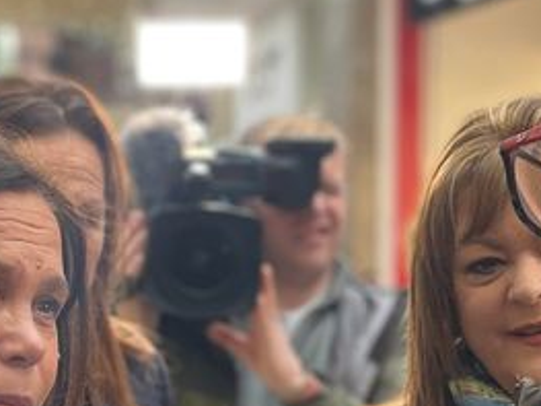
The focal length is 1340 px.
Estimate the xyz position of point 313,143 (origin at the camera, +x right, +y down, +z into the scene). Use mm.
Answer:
(87, -118, 2673)

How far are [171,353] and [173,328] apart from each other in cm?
5

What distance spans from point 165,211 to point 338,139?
0.63m

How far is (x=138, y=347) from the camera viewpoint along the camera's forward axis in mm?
2099

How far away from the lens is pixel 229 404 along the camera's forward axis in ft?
8.27

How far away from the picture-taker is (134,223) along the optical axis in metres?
2.43

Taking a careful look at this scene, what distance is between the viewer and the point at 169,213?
2.38 metres

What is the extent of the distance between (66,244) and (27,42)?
25357 mm

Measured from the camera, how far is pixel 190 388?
98.9 inches

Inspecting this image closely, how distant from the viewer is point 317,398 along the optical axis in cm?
237

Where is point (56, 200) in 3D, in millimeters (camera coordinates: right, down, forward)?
(-233, -1, 1499)

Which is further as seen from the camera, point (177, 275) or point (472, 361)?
point (177, 275)

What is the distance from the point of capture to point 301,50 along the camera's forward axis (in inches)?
463

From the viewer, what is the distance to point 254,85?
42.8 feet

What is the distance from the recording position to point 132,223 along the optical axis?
2428 millimetres

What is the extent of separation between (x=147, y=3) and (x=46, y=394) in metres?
23.9

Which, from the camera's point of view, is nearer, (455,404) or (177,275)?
(455,404)

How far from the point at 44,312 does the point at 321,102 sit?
366 inches

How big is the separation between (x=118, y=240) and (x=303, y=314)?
85cm

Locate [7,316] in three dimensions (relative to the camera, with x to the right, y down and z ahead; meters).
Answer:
(-0.26, 0.11, 1.37)
